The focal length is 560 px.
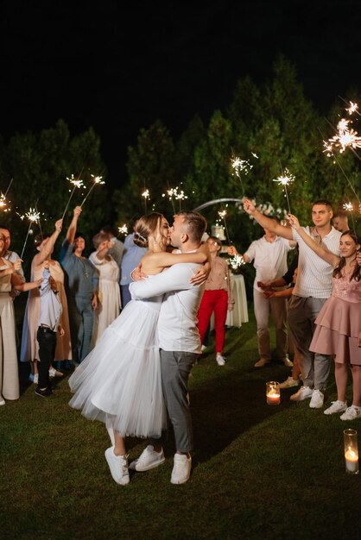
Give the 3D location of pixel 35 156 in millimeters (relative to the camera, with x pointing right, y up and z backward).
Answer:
(-5816, 4566, -22516)

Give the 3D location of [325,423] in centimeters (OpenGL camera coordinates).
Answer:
(151, -160, -583)

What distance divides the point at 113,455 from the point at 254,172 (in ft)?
47.4

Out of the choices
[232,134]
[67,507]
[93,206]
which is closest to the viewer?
[67,507]

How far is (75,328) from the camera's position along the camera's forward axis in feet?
27.6

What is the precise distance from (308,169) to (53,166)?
10.8m

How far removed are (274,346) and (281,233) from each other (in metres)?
3.91

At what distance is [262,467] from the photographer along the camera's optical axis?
4816 mm

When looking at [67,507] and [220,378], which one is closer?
[67,507]

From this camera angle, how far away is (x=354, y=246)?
5.95 m

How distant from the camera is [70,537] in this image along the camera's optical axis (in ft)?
12.3

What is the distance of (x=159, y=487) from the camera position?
446 centimetres

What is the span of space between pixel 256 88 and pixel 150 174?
16.8 ft

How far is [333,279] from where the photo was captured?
20.1ft

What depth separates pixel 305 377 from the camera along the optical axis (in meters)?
6.72

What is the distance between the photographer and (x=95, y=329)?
29.7 ft

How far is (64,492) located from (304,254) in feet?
12.1

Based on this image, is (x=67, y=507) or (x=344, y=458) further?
(x=344, y=458)

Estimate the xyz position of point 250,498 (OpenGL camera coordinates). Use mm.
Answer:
(534, -1733, -4250)

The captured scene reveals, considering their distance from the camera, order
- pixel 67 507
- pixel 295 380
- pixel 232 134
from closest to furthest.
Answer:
pixel 67 507, pixel 295 380, pixel 232 134

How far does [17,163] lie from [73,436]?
19.3 meters

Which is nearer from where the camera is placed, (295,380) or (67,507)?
(67,507)

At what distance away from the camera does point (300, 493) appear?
4297 millimetres
